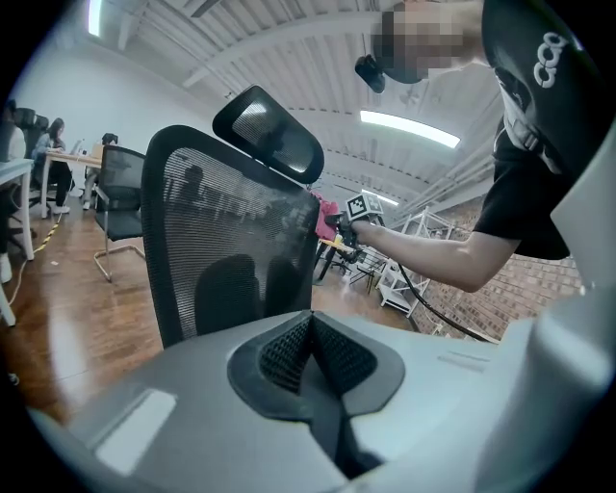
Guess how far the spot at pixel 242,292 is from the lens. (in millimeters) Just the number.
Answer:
289
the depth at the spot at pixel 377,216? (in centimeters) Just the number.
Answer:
38.7
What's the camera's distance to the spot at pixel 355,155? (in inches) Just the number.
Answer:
128.5
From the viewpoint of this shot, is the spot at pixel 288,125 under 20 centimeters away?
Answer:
no
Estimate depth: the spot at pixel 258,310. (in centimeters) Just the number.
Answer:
32.5
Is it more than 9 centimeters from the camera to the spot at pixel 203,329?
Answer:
yes
